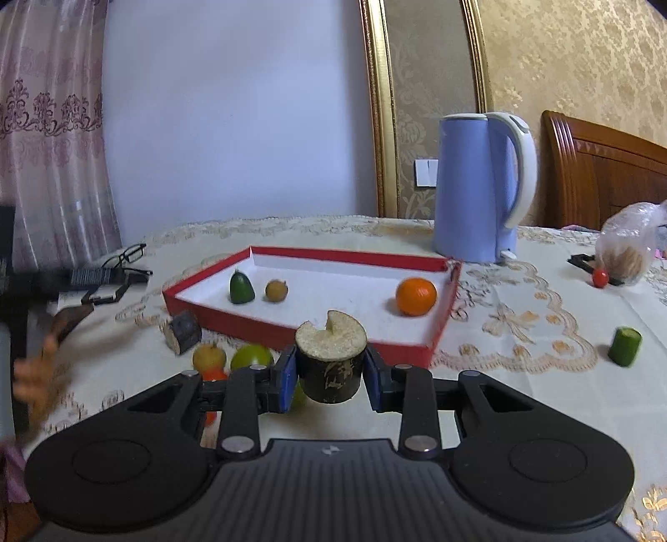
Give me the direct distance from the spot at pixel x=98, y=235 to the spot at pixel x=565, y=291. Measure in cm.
Roughly 166.1 cm.
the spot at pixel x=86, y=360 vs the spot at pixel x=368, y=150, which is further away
The spot at pixel x=368, y=150.
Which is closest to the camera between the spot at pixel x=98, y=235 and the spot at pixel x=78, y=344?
The spot at pixel x=78, y=344.
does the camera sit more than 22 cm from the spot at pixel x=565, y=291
Yes.
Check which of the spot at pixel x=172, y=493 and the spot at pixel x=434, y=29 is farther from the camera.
The spot at pixel x=434, y=29.
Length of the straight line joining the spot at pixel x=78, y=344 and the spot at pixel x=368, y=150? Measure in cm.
Roughly 100.1 cm.
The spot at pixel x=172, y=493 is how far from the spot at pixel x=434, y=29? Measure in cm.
Roughly 117.3 cm.
